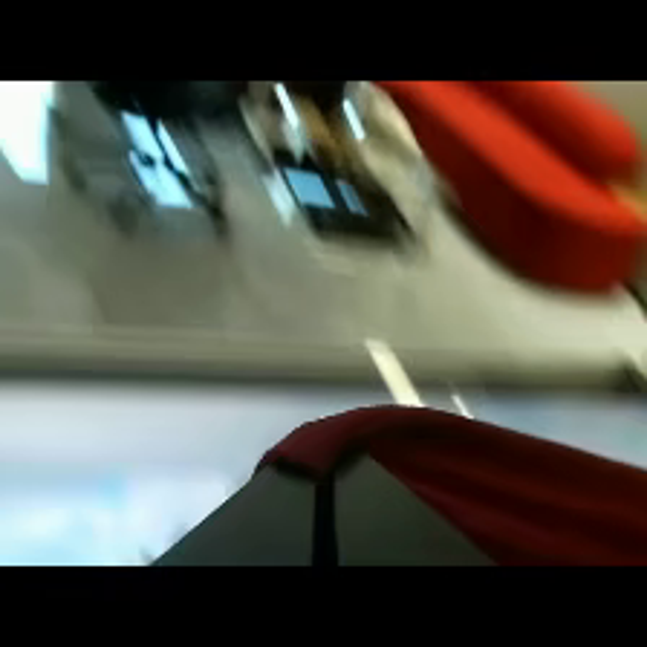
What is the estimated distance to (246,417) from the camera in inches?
41.60

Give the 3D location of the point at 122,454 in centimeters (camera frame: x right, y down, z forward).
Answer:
(-24.2, 16.1, 93.6)

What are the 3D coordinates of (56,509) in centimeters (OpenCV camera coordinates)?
(-29.4, 20.8, 83.1)

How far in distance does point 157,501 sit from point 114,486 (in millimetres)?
59

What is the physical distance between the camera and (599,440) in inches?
47.24

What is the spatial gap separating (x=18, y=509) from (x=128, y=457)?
0.156 metres

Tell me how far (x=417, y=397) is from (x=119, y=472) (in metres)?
0.529

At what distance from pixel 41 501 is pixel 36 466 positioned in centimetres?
6.1

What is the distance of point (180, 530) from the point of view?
84.2cm

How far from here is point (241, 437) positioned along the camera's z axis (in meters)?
1.017

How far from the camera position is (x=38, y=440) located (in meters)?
0.923

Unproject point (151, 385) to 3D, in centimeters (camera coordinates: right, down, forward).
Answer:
(-23.2, 7.6, 107.0)

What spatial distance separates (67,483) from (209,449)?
197 mm

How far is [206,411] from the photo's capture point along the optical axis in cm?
104.8

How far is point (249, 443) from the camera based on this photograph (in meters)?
1.010

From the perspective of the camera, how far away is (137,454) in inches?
37.07

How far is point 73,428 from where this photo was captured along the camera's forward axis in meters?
0.957
